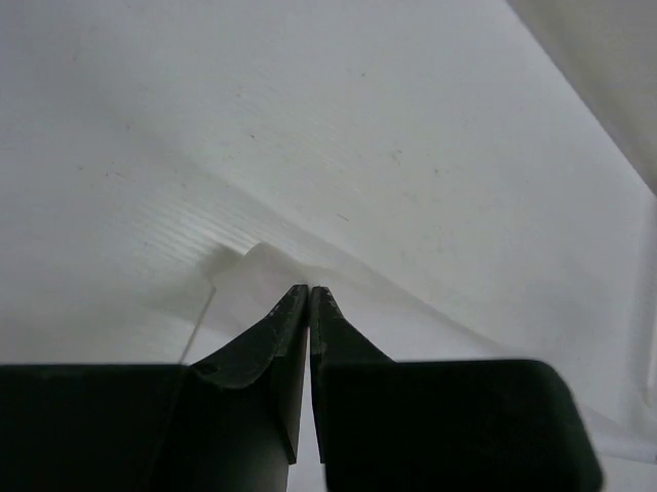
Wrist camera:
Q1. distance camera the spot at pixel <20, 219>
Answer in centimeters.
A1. 16.4cm

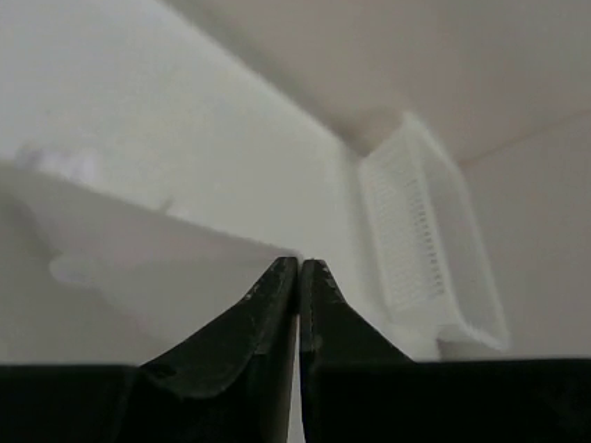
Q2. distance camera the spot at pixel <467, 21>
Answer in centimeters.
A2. 66.7cm

